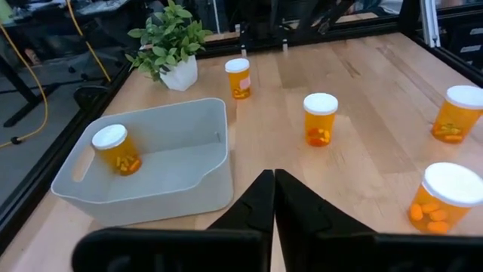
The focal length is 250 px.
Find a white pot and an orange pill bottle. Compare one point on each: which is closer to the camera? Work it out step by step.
White pot: at (179, 78), depth: about 49.7 cm
Orange pill bottle: at (113, 143), depth: about 32.5 cm
Compare the depths: 32.5 < 49.7
Closer: orange pill bottle
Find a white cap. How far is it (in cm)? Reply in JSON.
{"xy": [453, 183], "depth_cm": 21.5}
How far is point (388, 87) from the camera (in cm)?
44.6
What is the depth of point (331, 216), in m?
0.064
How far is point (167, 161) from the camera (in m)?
0.372
